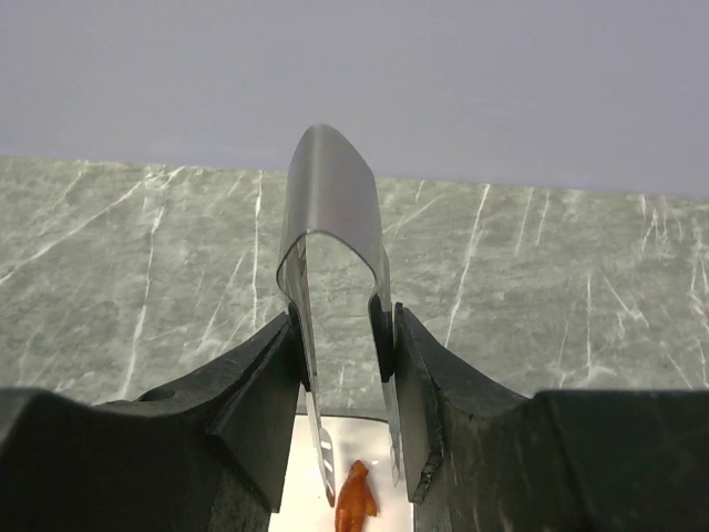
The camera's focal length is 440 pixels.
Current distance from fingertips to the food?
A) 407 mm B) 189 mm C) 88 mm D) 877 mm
B) 189 mm
